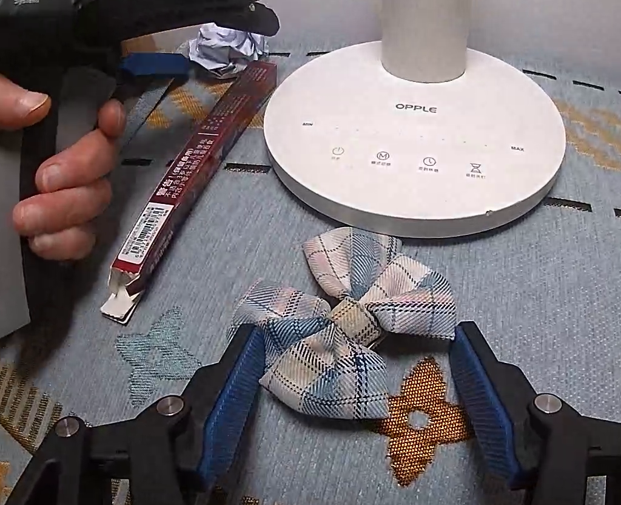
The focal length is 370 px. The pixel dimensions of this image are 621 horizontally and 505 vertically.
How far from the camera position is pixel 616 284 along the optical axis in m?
0.116

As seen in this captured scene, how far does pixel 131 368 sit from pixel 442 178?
0.147 metres

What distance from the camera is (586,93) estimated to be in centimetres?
18.7

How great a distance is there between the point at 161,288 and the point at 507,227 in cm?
15.0

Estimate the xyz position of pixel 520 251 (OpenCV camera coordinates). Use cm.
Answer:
(8.4, 0.0, 13.4)

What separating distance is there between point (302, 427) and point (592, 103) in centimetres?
25.2

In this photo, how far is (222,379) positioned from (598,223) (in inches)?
6.52

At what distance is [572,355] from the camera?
10.6 centimetres

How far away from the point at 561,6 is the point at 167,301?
11.61 inches

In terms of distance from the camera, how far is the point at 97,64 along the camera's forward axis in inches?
4.52

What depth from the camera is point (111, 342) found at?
142mm

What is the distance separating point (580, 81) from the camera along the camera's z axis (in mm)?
195

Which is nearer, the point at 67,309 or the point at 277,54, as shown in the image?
the point at 67,309

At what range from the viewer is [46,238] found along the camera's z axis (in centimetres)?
12.1

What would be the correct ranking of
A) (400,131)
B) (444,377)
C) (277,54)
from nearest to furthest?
(444,377) < (400,131) < (277,54)

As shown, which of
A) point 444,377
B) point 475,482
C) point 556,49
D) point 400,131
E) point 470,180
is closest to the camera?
point 475,482

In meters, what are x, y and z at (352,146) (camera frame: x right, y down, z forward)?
(0.018, -0.047, 0.160)

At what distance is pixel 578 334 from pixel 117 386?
17.9 cm

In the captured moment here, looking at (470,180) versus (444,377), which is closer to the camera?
(444,377)

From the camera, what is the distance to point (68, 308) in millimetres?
155

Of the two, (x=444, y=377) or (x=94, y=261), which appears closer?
(x=444, y=377)

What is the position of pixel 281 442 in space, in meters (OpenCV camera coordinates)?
(-0.011, 0.062, 0.111)

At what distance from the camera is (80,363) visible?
13.7cm
